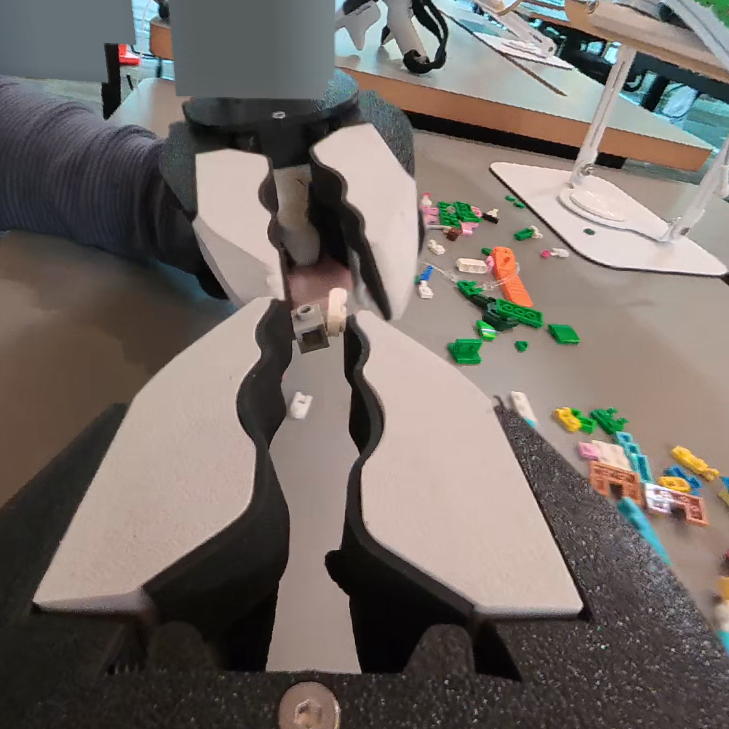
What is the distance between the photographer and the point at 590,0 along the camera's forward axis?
0.529m

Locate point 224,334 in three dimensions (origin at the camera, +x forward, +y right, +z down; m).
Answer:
(0.110, -0.031, -0.007)

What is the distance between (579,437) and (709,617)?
9.5 cm

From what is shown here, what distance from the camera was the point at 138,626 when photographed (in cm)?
6.0

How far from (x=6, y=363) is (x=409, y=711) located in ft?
0.812

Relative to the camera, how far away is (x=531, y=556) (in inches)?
2.81

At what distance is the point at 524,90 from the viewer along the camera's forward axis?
2.551ft

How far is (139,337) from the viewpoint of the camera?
0.862 ft

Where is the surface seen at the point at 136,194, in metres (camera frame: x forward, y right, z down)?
(0.279, -0.129, -0.097)

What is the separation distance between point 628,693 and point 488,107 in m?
0.722

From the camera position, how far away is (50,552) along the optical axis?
65 mm

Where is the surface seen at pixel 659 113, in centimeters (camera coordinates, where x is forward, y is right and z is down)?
(300.5, 158.4, -139.2)

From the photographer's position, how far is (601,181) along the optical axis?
0.661 metres

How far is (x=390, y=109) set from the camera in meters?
0.211

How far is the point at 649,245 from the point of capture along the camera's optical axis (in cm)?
53.1
